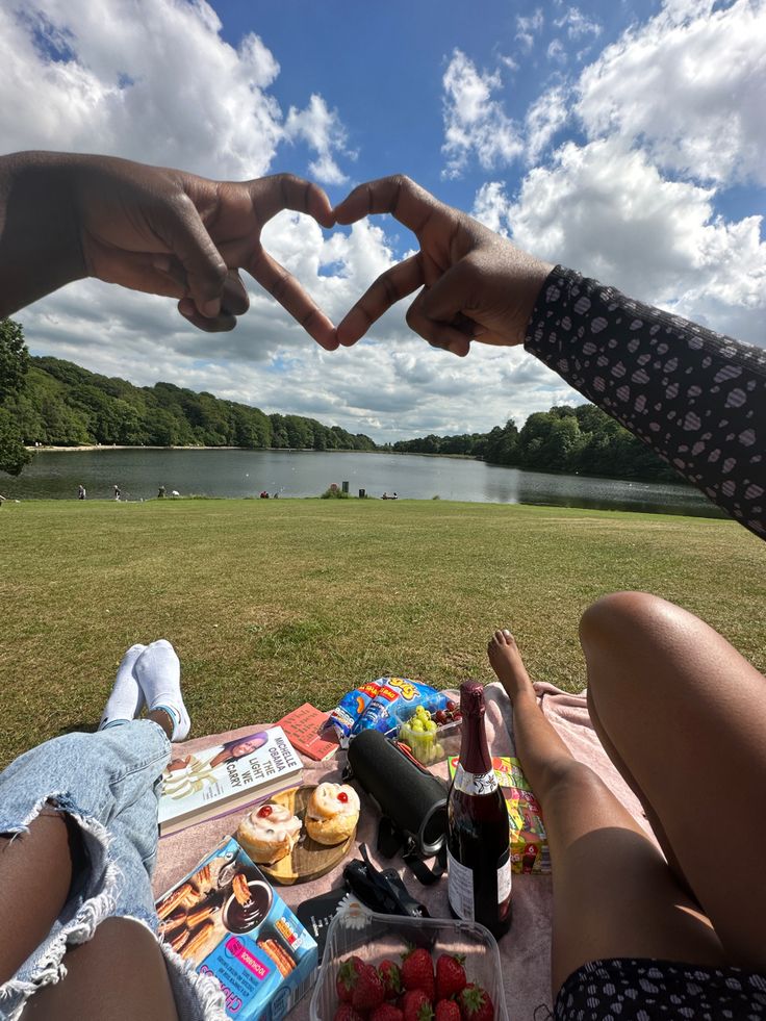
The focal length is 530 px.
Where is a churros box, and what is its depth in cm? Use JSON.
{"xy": [239, 934], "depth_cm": 56.3}
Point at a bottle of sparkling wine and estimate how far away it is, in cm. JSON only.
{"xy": [478, 826], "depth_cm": 60.3}
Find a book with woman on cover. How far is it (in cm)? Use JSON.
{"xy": [227, 777], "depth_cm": 79.7}
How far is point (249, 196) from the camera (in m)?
0.652
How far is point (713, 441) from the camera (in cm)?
46.7
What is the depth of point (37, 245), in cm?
57.6
